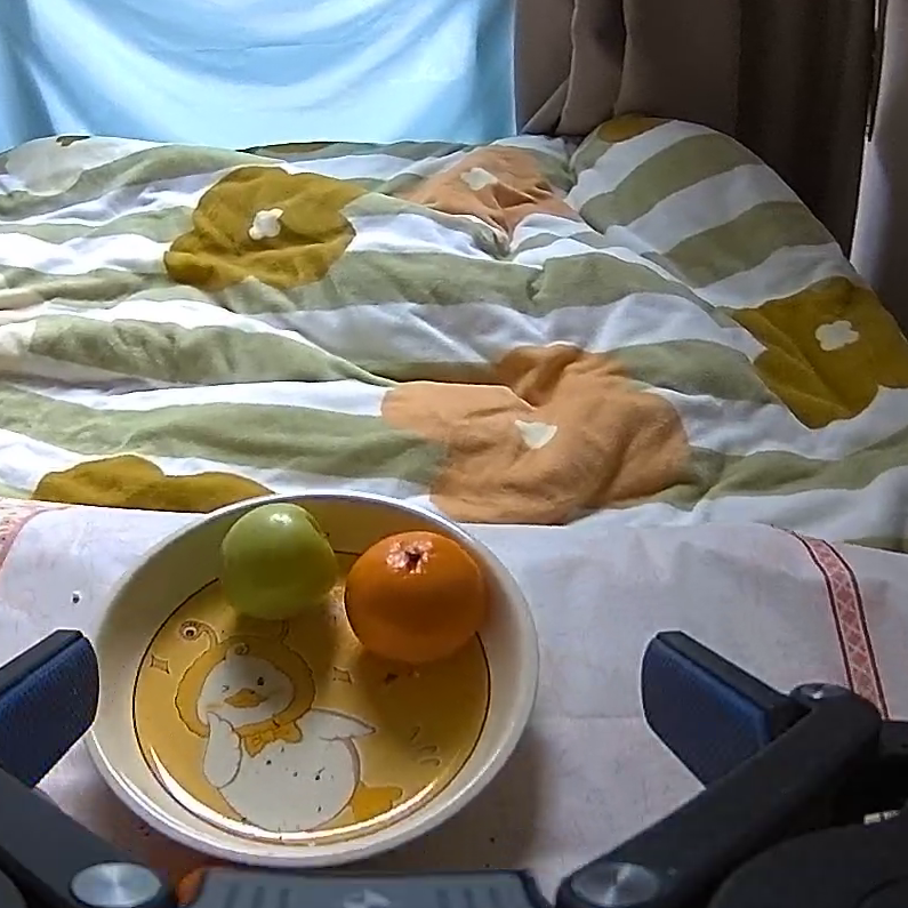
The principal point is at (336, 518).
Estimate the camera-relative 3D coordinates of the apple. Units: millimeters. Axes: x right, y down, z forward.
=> (-38, 59, 385)
